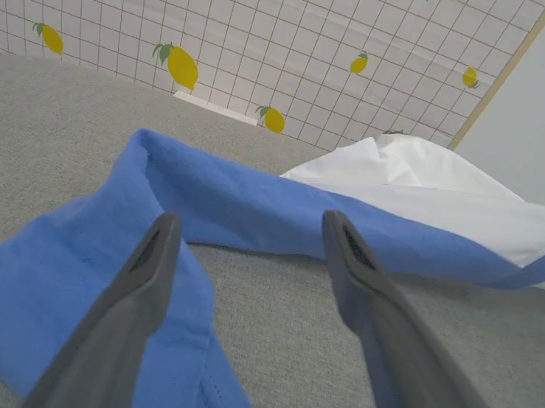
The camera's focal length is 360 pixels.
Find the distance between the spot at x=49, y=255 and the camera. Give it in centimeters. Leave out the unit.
16.6
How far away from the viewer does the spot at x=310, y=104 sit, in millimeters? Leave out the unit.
877
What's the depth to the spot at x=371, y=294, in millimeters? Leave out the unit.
79
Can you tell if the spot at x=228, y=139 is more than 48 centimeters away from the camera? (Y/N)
N
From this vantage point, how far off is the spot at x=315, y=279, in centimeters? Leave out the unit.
23.4
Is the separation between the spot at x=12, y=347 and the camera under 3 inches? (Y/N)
N
